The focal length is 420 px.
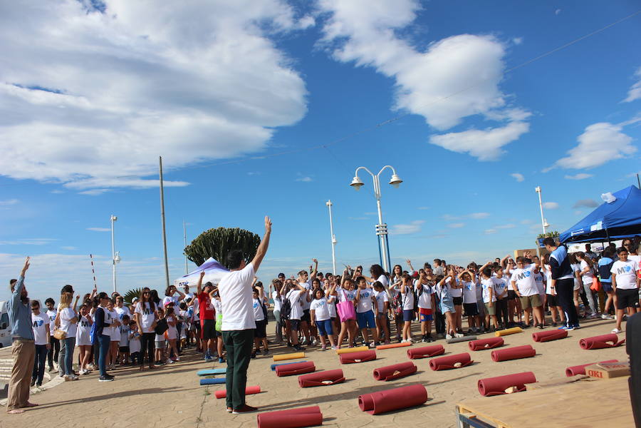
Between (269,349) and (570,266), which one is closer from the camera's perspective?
(570,266)

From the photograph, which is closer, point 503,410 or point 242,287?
point 503,410

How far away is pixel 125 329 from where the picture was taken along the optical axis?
1130 centimetres

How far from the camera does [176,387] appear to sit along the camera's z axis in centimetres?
786

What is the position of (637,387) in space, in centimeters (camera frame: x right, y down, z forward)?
(142, 77, 187)

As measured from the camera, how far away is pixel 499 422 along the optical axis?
3158 millimetres

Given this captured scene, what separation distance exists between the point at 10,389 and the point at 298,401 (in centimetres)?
489

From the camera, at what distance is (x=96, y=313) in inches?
356

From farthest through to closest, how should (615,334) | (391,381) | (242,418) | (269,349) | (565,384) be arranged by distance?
1. (269,349)
2. (615,334)
3. (391,381)
4. (242,418)
5. (565,384)

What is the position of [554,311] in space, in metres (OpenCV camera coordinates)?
(6.32, 2.62, 11.32)

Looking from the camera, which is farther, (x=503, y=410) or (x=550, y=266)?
(x=550, y=266)

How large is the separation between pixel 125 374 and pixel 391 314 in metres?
10.1

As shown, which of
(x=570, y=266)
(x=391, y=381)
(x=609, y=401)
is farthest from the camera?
(x=570, y=266)

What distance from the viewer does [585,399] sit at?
3582mm

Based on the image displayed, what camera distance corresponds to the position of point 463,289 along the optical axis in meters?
11.8

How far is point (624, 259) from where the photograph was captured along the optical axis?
9.21m

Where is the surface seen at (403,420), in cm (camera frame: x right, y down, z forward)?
(97, 242, 492)

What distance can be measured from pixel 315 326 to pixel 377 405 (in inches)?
289

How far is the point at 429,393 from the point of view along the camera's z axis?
19.7 ft

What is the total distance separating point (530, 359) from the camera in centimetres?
762

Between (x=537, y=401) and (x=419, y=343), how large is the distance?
745cm

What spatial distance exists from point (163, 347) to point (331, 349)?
4.48m

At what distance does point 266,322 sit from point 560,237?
12941mm
